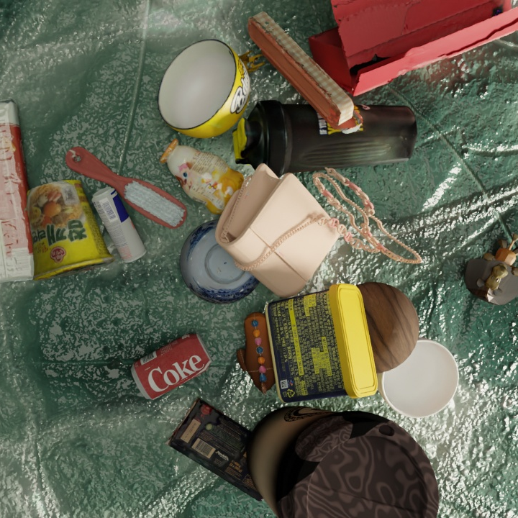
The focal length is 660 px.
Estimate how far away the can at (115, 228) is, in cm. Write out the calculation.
Edges: (100, 189), (136, 260)
True size parallel to the image plane: about 10.0 cm
Apparent size = sqrt((136 - 100)^2 + (260 - 189)^2) = 80 px
Depth = focal length * true size / apparent size = 660 * 10.0 / 80 = 82.5 cm
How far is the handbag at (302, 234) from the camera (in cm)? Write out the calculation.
Edges: (216, 242), (403, 242)
True size parallel to the image plane: about 21.3 cm
Apparent size = 403 - 216 = 187 px
Depth = focal length * true size / apparent size = 660 * 21.3 / 187 = 75.2 cm
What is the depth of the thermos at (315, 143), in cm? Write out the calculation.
Edges: (233, 136), (414, 144)
True size parallel to the image plane: about 22.6 cm
Apparent size = sqrt((414 - 233)^2 + (144 - 136)^2) = 181 px
Depth = focal length * true size / apparent size = 660 * 22.6 / 181 = 82.4 cm
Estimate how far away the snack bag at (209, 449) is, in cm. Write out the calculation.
Edges: (169, 439), (261, 497)
True size parallel to the image plane: about 14.5 cm
Apparent size = sqrt((261 - 169)^2 + (497 - 439)^2) = 109 px
Depth = focal length * true size / apparent size = 660 * 14.5 / 109 = 87.8 cm
